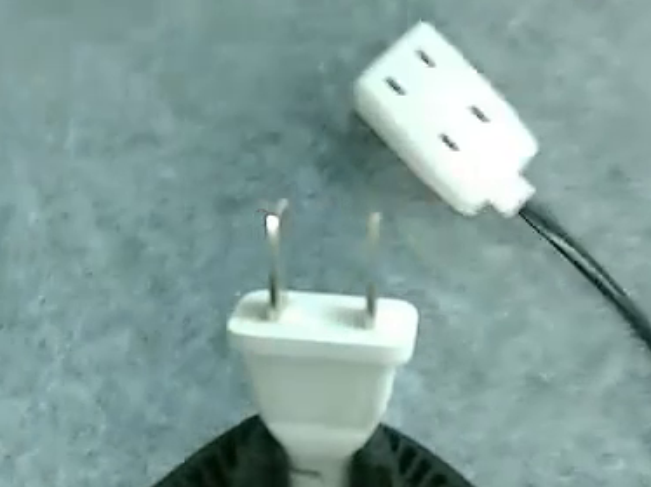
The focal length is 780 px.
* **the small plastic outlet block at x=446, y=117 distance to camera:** 219 mm
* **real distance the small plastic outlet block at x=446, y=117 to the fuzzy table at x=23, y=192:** 124 mm
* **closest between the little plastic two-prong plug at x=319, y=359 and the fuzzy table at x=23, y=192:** the little plastic two-prong plug
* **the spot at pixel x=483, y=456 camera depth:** 216 mm
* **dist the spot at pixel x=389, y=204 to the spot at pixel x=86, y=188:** 89 mm
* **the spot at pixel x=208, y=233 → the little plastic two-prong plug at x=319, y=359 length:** 140 mm
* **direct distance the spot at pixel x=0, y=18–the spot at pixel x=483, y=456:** 193 mm
